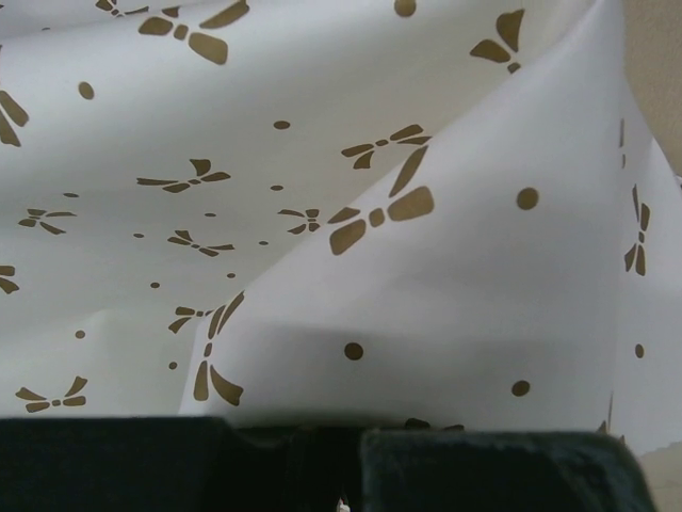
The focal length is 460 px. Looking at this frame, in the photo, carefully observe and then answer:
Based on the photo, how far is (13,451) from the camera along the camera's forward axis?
0.108 feet

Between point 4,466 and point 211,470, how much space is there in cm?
1.4

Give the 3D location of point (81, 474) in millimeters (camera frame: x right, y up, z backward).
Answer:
(-17, -15, -32)

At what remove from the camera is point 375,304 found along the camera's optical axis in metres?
0.08

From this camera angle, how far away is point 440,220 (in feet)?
0.26

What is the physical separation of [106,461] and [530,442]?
0.03m

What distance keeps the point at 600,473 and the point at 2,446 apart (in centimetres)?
4.2

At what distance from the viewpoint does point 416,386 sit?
81 mm

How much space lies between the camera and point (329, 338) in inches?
3.18

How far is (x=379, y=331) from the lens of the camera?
8.0cm

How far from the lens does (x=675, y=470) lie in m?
0.23

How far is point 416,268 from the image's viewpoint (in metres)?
0.08

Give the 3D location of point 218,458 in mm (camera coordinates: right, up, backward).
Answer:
(-9, -15, -34)

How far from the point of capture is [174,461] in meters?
0.03

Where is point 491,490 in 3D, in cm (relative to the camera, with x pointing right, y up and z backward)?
(1.0, -1.6, -2.9)

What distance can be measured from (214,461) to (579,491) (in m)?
0.03
